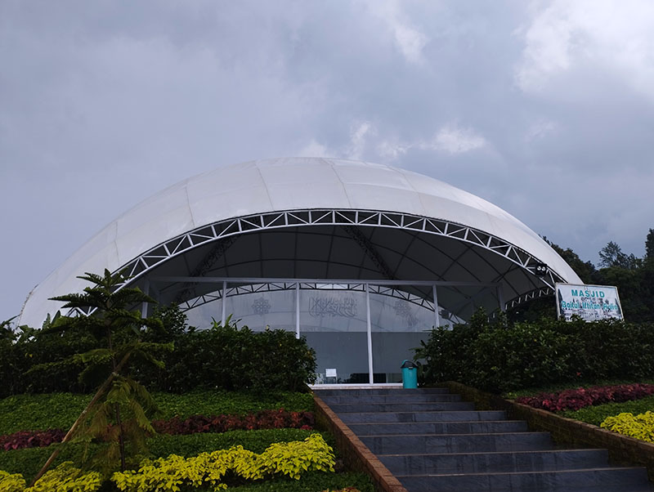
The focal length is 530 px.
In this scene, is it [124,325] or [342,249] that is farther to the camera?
[342,249]

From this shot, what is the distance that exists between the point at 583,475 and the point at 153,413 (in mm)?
5079

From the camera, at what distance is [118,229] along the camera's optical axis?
14258 millimetres

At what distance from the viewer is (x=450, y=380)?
1174cm

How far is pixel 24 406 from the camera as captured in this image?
9211 millimetres

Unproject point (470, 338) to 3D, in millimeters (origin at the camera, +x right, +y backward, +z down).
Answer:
(3100, -11445, 2005)

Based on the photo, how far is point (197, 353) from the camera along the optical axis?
31.6 feet

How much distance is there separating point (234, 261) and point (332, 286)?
4992 millimetres

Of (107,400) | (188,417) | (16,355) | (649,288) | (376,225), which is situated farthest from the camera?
(649,288)

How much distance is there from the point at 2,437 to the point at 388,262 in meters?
14.4

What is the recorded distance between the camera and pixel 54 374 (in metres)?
9.79

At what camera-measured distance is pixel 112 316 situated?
19.0 ft

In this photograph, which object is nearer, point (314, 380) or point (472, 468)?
point (472, 468)

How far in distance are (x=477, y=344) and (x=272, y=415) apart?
4.46 m

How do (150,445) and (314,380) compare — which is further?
(314,380)

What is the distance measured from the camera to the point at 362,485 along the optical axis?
5.31 m

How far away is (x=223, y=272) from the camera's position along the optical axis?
65.2ft

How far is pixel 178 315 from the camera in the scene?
10398 millimetres

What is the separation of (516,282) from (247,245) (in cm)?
951

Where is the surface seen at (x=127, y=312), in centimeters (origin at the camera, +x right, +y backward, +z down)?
(-216, -573, 72)

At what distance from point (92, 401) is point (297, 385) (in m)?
4.78

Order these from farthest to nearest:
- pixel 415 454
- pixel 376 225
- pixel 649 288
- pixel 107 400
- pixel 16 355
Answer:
1. pixel 649 288
2. pixel 376 225
3. pixel 16 355
4. pixel 415 454
5. pixel 107 400

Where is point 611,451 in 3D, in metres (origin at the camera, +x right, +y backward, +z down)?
(3.72, -6.91, 2.68)
